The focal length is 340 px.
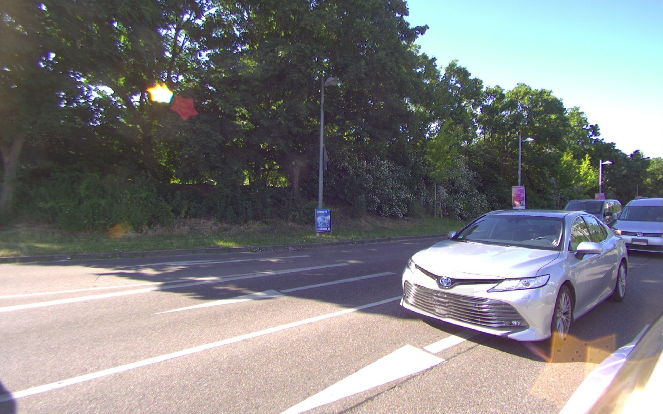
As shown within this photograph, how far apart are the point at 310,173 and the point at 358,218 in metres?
3.65

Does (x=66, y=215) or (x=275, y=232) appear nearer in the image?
(x=66, y=215)

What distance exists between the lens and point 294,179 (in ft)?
54.7

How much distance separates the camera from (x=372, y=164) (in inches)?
917

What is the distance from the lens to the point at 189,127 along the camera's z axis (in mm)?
11821

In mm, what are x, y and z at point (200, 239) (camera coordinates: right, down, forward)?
(-4413, 1208, 11919)

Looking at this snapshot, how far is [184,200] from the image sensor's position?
13595 mm

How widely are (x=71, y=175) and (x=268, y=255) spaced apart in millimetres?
9173

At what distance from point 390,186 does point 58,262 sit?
654 inches

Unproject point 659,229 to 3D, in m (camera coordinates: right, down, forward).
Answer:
(9.92, 0.76, 10.25)

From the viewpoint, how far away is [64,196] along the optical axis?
39.1 ft

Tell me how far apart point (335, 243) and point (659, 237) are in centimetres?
997

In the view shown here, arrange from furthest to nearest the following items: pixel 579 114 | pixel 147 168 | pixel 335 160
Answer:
pixel 579 114 > pixel 335 160 > pixel 147 168

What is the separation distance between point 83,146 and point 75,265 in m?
8.30

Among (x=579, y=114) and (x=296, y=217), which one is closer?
(x=296, y=217)

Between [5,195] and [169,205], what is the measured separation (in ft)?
15.7

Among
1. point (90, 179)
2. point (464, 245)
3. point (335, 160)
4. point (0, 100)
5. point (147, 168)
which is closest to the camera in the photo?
point (464, 245)

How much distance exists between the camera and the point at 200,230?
13.0 m

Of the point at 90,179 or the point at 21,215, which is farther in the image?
the point at 90,179

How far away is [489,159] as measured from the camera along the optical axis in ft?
94.5

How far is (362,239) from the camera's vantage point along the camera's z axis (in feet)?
45.1

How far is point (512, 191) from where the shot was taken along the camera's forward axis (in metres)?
29.2

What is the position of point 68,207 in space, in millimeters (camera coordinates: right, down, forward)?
(-8704, 147, 11552)
